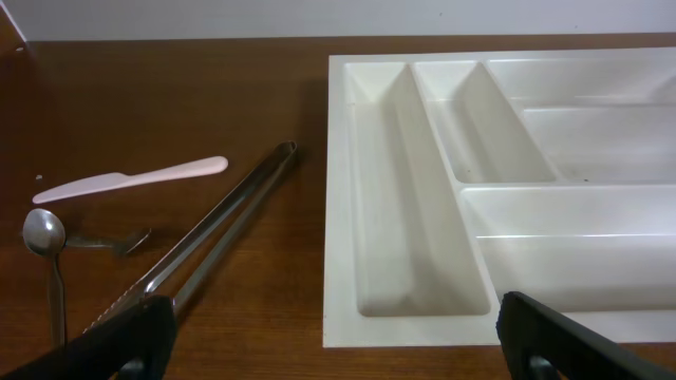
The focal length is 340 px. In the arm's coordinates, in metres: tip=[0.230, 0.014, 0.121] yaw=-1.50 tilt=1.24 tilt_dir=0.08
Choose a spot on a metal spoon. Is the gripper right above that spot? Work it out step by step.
Metal spoon: pixel (43, 226)
Spot straight below the gripper: below the image
Error right in the image ~ -0.235 m
Error up in the image ~ 0.123 m
Image right, in the arm's axes = (cos(yaw), sin(yaw)) = (cos(-1.50), sin(-1.50)) = (0.071, -0.997)
Image up, in the arm's axes = (-sin(yaw), cos(yaw)) = (0.997, 0.071)
Move = error right * image right + error up * image up = -0.235 * (0.071, -0.997) + 0.123 * (0.997, 0.071) = (0.106, 0.243) m
Target = tip + move = (0.230, 0.014) + (0.106, 0.243) = (0.336, 0.257) m
Length of the move = sqrt(0.106**2 + 0.243**2) = 0.265 m
Lined up (within 0.02 m)? 0.265 >= 0.02, so no
